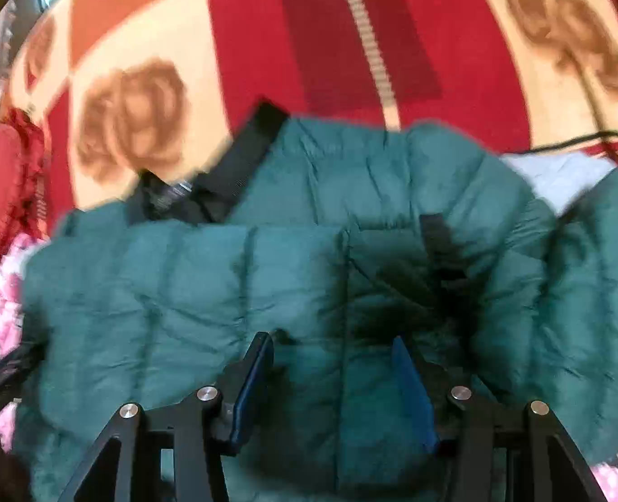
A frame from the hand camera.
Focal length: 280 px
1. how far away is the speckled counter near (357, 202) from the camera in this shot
There isn't a speckled counter in this view.
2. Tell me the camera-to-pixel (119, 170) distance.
26.0 cm
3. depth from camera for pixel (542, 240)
12.0 cm
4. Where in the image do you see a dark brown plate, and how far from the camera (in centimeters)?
I can't answer that: there isn't a dark brown plate in the photo.
